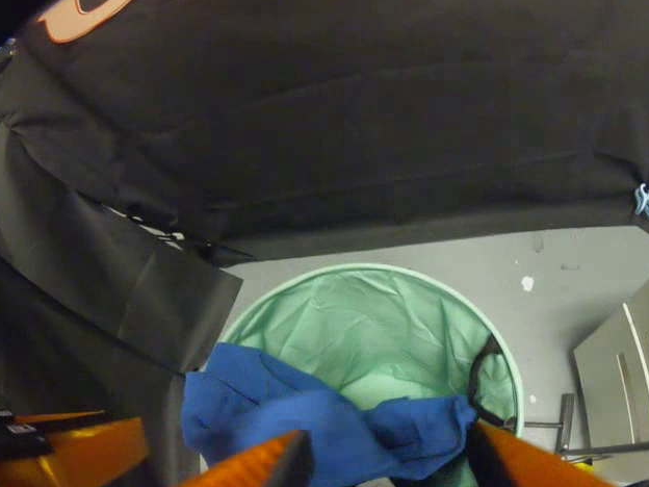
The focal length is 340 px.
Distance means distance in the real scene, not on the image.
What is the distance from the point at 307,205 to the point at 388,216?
28.4 cm

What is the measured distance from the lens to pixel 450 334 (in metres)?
0.466

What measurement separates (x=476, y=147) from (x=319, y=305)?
27.26 inches

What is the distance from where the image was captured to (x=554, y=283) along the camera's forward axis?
0.927 m

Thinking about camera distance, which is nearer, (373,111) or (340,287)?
(340,287)

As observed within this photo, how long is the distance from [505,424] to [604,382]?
43.2cm

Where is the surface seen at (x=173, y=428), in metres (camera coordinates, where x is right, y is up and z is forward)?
(-0.602, -0.726, 0.970)

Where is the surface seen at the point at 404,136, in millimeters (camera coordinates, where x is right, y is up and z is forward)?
(200, 332, 843)

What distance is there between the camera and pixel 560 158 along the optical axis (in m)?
0.854

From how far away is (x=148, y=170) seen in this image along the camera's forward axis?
2.823 feet

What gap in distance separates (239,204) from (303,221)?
0.755 ft

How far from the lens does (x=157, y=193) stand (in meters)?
0.945

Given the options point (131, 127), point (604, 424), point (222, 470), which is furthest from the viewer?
point (131, 127)

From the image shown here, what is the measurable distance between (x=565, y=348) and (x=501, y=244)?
1.672ft

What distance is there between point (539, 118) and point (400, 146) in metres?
0.414

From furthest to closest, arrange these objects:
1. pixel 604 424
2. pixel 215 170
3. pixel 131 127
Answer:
pixel 215 170 → pixel 131 127 → pixel 604 424

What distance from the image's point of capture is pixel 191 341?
120.1 centimetres

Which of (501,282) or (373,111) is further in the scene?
(501,282)

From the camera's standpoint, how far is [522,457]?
0.087 m

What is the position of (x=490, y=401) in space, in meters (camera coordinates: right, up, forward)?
(0.210, -0.226, 0.344)

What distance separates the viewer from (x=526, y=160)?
883 millimetres

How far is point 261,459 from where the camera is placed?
0.108 m

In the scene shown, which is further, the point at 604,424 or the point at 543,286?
the point at 543,286
